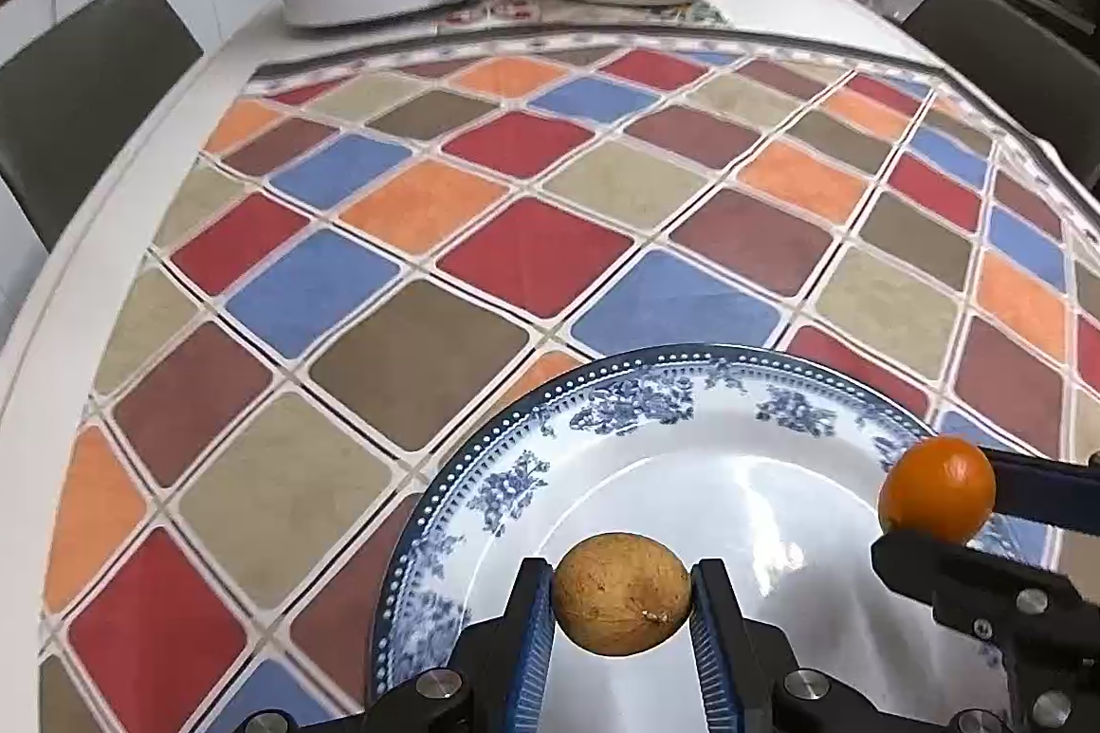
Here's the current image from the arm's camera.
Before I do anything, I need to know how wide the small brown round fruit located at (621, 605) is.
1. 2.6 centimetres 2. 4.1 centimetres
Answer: 1
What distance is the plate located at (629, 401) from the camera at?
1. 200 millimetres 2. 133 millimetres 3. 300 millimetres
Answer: 1
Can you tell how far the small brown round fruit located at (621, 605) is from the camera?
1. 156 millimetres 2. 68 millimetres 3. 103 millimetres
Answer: 3
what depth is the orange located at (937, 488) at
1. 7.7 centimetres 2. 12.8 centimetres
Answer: 2
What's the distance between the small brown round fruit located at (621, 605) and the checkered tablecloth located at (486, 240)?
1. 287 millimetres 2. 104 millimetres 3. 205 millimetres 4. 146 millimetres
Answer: 3
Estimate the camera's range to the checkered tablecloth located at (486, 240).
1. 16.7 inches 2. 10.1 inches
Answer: 2
